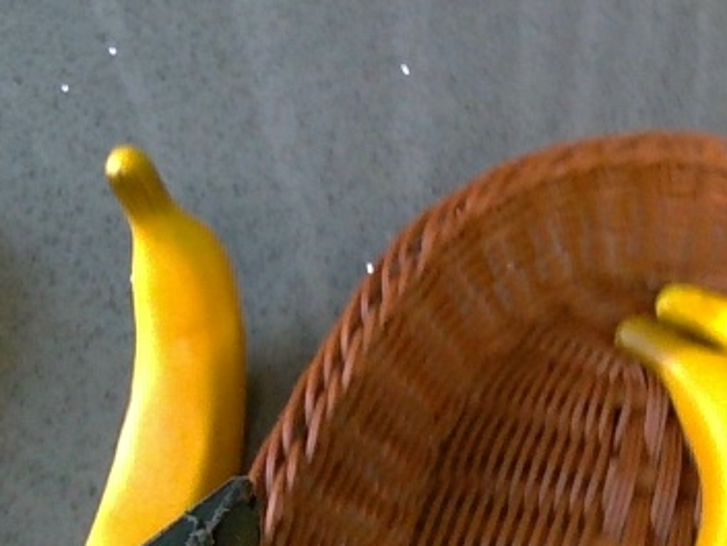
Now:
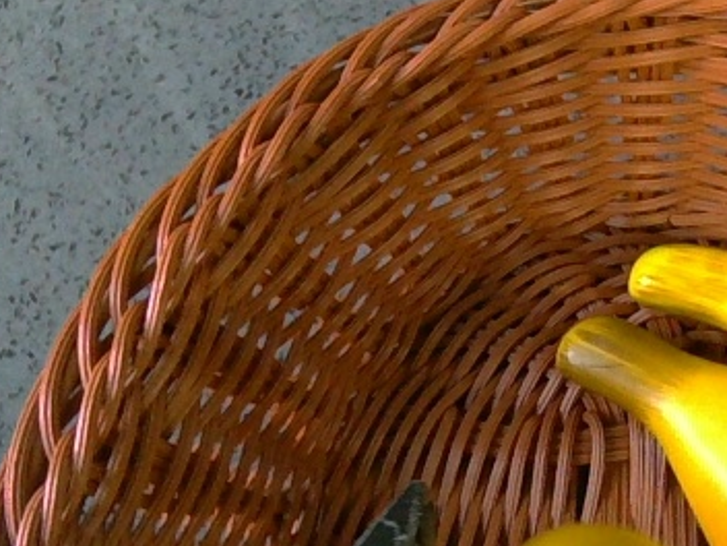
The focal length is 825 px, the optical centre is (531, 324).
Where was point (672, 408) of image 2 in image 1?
[673, 367]
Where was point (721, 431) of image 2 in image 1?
[699, 378]
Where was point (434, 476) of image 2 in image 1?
[531, 405]
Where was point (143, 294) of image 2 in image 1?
[413, 257]
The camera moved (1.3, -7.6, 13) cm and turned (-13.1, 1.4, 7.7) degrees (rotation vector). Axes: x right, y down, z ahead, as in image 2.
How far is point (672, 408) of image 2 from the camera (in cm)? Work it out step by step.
Match in image 1: (673, 367)
Lens distortion: small
Corrected for the turn = (673, 367) rotated by (13.1, -1.4, -7.7) degrees = (646, 159)
Shift in y = 159 − 408 = -249 px
Pixels from centre = 159 − 324 = -165 px
Depth = (focal length × move down − pixels from centre × move ahead) ÷ shift = (825 × (-7.6) − (-165) × 13) ÷ (-249) = (-6270 − (-2145)) ÷ (-249) = -4125 ÷ (-249) = 16.6 cm
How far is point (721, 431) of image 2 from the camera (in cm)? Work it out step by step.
Match in image 1: (699, 378)
Lens distortion: small
Corrected for the turn = (699, 378) rotated by (13.1, -1.4, -7.7) degrees = (673, 167)
Shift in y = 167 − 431 = -264 px
Pixels from centre = 167 − 324 = -157 px
Depth = (focal length × move down − pixels from centre × move ahead) ÷ shift = (825 × (-7.6) − (-157) × 13) ÷ (-264) = (-6270 − (-2041)) ÷ (-264) = -4229 ÷ (-264) = 16.0 cm
